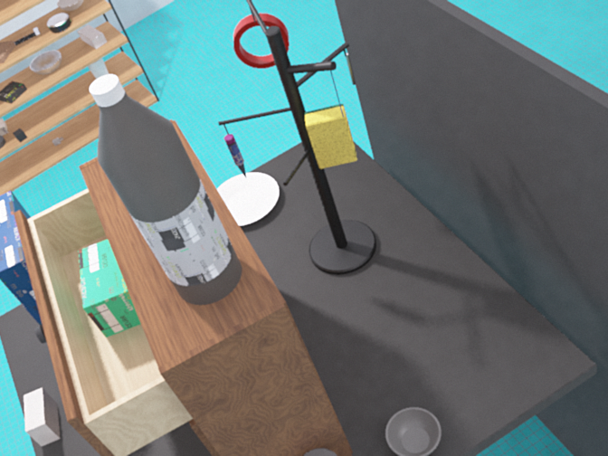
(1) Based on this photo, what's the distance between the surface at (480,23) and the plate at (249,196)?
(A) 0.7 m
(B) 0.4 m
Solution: (A) 0.7 m
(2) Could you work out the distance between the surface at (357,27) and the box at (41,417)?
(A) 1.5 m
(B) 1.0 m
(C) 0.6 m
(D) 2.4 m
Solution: (B) 1.0 m
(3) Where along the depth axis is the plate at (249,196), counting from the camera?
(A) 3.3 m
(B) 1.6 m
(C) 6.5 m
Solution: (B) 1.6 m
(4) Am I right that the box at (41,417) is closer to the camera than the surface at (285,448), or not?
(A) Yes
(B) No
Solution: (B) No
